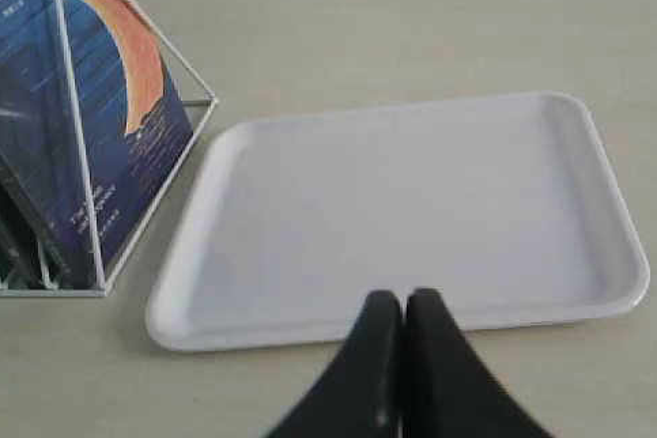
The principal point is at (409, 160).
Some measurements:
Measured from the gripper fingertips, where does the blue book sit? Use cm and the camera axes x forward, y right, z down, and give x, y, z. [22.1, -19.8, -7.9]
